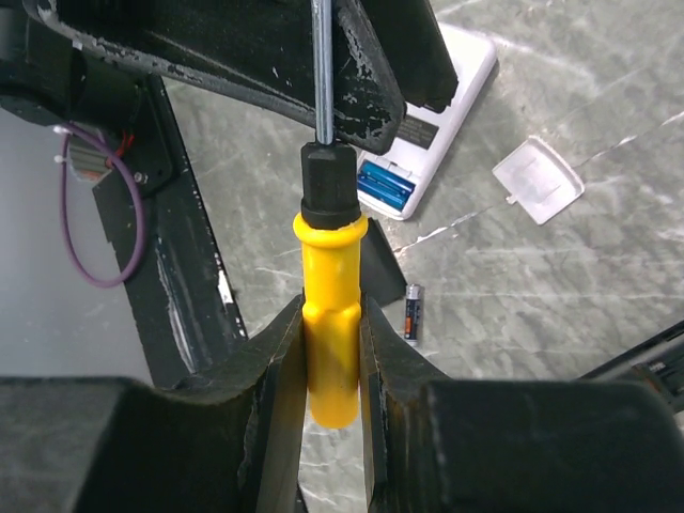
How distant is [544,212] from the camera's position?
26.9 centimetres

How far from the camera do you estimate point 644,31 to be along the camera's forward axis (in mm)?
251

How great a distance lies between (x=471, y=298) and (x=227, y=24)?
9.32 inches

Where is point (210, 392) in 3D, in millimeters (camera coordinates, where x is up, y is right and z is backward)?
(-23, -23, -69)

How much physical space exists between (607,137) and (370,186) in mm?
153

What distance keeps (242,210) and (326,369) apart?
0.890 feet

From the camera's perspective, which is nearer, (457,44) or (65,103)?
(457,44)

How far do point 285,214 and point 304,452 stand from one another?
0.633ft

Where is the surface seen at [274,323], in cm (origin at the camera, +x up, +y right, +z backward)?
(-1.9, -2.1, -11.6)

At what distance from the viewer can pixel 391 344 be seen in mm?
99

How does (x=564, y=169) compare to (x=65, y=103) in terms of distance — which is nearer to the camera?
(x=564, y=169)

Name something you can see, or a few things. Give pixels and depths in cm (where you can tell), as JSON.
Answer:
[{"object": "screwdriver", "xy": [326, 251], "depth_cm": 10.8}, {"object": "veined stone-look table", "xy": [534, 289], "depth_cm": 27.0}, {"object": "white remote", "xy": [460, 96]}]

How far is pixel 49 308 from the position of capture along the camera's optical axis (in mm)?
470

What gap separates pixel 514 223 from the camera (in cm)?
27.7

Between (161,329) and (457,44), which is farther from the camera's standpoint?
(161,329)

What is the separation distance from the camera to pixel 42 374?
1.552 feet

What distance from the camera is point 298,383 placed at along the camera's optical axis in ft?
0.405

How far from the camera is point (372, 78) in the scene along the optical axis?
89 mm
